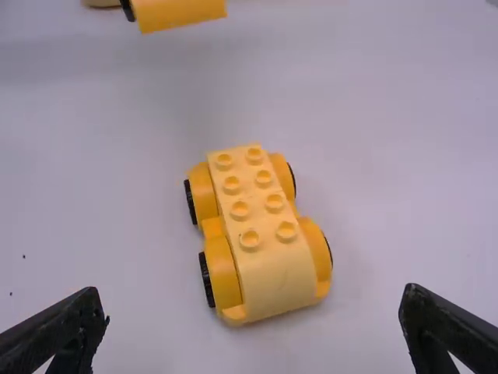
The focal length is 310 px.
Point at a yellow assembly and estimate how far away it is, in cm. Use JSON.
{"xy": [265, 259], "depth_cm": 12.6}
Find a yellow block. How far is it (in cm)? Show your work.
Position in the image: (154, 15)
Edge pixels: (135, 16), (225, 16)
Span in pixels = 225 - 135 = 90 px
Actual span ≈ 3.1 cm
Depth = focal length × actual span / span in pixels = 310 × 3.1 / 90 = 10.7 cm
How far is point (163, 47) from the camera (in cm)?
31.8
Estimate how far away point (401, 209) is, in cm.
18.8
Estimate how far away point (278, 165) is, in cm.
16.4
